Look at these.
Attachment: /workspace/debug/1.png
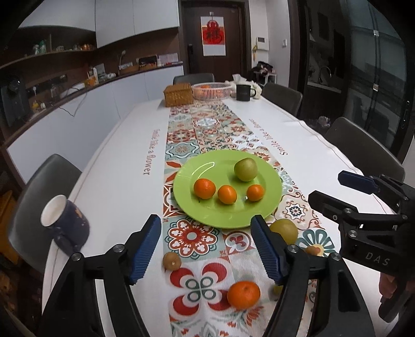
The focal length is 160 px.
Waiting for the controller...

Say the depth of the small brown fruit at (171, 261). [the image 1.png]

196 mm

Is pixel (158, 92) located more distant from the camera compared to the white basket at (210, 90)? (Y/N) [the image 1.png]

Y

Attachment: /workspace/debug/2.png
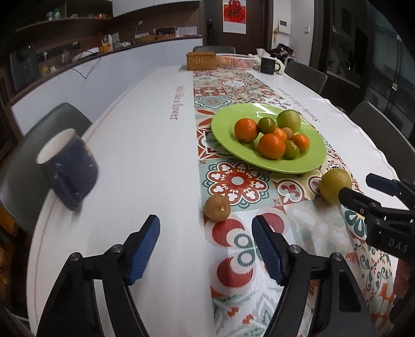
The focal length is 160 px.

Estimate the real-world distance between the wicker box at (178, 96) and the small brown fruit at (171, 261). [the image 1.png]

823 mm

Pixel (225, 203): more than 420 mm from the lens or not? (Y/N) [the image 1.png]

N

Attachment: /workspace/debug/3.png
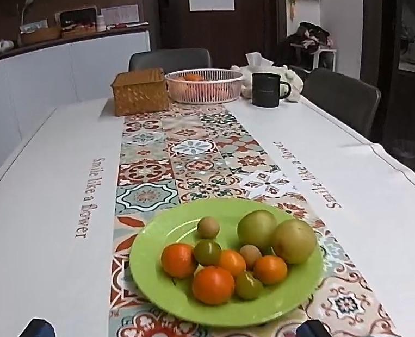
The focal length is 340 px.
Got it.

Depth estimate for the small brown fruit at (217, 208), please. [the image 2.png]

157 mm

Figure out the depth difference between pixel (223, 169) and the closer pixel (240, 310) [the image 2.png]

118 mm

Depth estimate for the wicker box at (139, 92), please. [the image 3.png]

939 mm

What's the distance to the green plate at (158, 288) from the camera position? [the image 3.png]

323 mm

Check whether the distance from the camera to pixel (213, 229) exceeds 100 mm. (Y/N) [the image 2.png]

Y

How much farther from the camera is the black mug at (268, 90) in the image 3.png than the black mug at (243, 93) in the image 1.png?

176 mm

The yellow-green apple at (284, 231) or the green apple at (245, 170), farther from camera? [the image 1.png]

the green apple

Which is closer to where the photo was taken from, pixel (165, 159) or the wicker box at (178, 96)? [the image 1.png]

pixel (165, 159)

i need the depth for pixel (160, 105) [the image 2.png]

391 mm

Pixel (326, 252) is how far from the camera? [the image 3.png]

395 mm

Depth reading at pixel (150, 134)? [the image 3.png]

791 mm

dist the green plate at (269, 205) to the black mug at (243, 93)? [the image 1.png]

760 mm

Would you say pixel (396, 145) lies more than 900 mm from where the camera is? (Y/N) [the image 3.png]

Y

